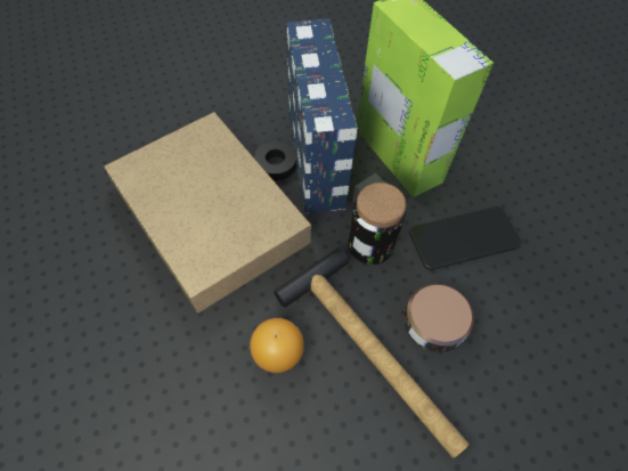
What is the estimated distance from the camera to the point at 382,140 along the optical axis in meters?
0.758

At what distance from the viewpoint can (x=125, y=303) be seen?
2.124ft

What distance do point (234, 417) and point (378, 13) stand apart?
1.761ft

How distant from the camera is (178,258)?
628 millimetres

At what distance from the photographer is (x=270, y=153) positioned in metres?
0.775

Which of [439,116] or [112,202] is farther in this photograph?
[112,202]

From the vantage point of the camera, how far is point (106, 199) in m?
0.735

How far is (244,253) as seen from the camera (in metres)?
0.634

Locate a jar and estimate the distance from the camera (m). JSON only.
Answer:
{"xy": [376, 222], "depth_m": 0.595}

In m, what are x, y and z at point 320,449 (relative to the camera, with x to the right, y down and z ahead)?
(0.008, 0.252, 0.560)

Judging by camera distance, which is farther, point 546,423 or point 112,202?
point 112,202

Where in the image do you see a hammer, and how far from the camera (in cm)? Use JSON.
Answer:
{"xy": [370, 346], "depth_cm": 60.1}

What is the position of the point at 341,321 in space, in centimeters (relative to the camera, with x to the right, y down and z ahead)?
(3.5, 11.1, 62.3)

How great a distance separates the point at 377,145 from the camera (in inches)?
30.59

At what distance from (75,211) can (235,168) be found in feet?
0.831

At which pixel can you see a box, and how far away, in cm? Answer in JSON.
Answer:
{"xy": [209, 209], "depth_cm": 66.8}

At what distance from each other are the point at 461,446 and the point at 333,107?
0.425 m

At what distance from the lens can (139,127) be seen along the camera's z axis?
81.2 centimetres

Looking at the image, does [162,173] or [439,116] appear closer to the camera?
[439,116]

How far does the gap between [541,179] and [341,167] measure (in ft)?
1.144
